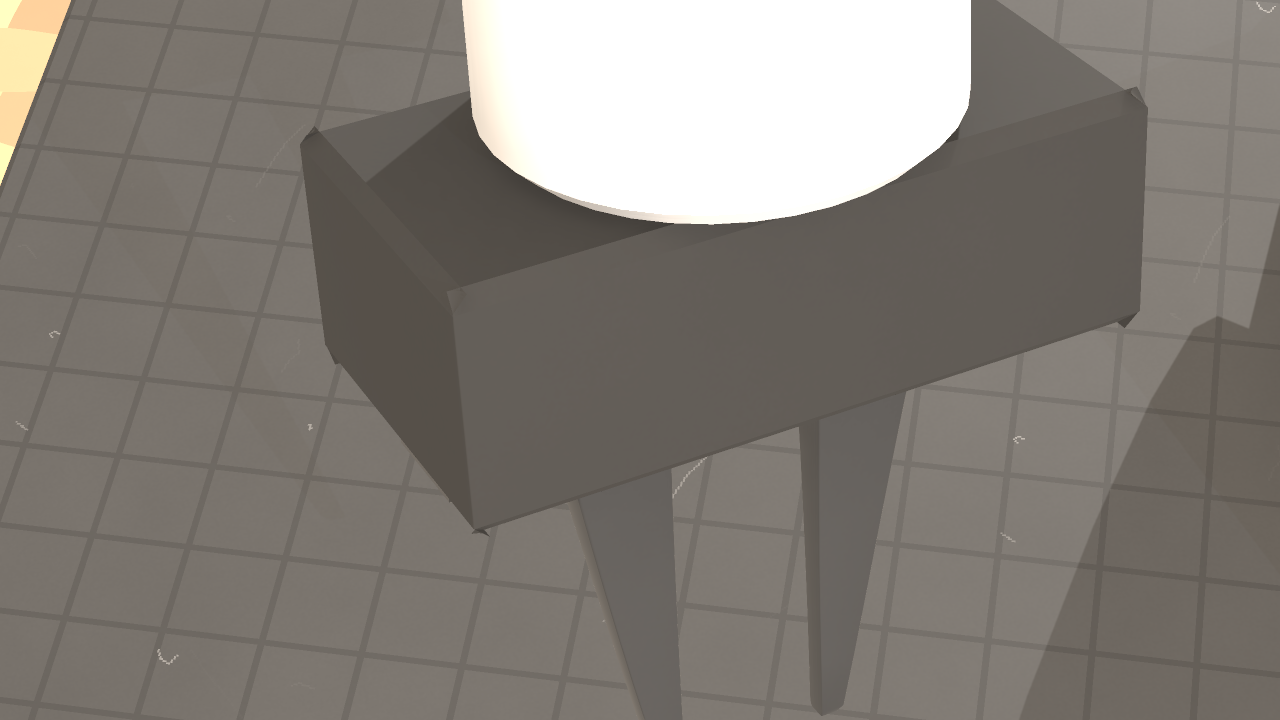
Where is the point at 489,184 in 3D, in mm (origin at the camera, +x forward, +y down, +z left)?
(408, -23, 20)

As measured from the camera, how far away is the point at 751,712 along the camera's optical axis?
0.583 meters

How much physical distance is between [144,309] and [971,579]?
18.2cm

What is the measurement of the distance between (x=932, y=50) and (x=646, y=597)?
0.101 meters

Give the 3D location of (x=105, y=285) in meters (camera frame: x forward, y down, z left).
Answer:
(0.653, -0.016, 0.112)

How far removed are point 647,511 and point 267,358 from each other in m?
0.210

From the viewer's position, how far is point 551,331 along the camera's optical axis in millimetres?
393

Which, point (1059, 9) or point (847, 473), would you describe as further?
point (1059, 9)

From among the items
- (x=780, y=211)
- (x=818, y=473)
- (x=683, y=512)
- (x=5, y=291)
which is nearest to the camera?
(x=780, y=211)

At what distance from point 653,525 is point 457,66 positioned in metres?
0.260

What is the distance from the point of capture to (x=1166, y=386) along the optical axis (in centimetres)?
62.6

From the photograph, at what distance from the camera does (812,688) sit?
48.4 centimetres

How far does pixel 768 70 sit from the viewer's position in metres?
0.382

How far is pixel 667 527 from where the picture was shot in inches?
17.67

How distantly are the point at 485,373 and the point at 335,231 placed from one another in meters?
0.042

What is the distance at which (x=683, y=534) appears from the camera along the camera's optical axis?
0.608 meters

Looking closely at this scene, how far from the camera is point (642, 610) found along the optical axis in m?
0.455

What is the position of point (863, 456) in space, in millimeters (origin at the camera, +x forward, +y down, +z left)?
(460, 14, -33)

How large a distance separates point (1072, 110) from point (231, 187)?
0.290 metres

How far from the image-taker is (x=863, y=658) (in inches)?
23.19

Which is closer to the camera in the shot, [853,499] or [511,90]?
[511,90]

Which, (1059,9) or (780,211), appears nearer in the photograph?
(780,211)

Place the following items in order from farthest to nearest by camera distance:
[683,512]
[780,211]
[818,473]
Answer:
[683,512]
[818,473]
[780,211]
